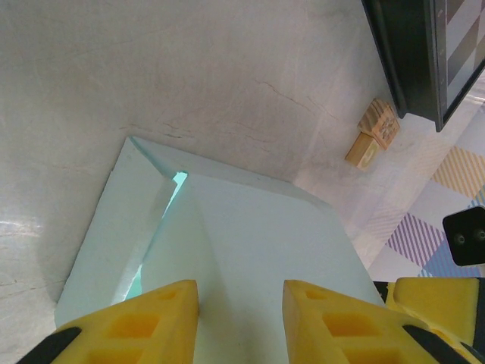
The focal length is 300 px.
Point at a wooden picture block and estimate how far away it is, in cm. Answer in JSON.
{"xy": [380, 124], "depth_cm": 26.8}
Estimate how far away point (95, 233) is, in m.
0.134
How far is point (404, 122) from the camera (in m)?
0.344
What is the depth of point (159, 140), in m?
0.143
